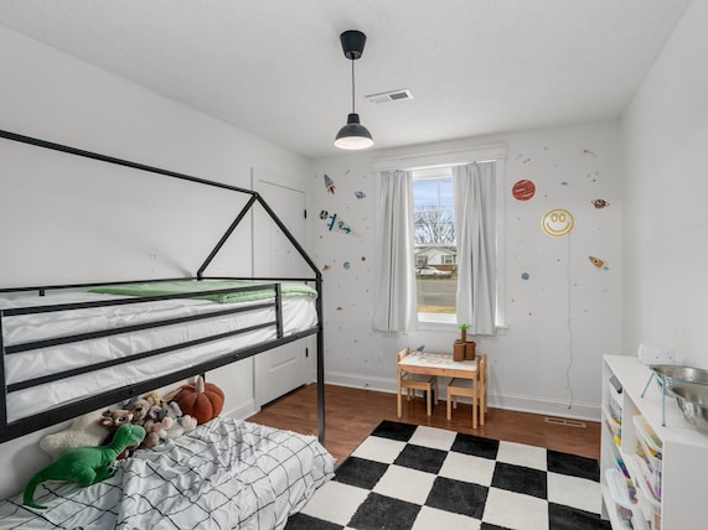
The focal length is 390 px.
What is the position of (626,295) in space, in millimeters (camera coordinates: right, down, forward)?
(2057, 229, 2910)

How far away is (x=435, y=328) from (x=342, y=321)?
100 cm

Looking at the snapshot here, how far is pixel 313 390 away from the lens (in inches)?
159

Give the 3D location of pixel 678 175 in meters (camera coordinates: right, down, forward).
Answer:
(1.54, -0.42, 1.82)

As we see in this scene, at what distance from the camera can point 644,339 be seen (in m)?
2.40

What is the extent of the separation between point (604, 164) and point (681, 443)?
2.66m

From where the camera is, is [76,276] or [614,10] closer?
[614,10]

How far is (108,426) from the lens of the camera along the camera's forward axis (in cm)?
221

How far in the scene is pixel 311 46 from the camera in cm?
202

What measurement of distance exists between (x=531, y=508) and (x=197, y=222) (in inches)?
109

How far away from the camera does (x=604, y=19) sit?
1.78m

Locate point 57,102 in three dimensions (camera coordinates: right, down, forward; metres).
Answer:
(-1.54, -0.85, 2.10)

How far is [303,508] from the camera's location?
83.7 inches

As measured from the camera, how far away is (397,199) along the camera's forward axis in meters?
3.82

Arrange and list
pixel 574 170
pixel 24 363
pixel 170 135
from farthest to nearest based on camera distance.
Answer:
1. pixel 574 170
2. pixel 170 135
3. pixel 24 363

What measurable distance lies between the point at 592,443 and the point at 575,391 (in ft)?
1.79

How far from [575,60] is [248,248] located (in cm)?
268

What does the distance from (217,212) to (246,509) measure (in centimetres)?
207

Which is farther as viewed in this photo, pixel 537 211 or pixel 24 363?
pixel 537 211

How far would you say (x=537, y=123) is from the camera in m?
3.15

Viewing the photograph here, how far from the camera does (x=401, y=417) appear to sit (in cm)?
328

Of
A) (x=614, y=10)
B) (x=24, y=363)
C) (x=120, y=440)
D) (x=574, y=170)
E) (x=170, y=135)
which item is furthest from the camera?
(x=574, y=170)
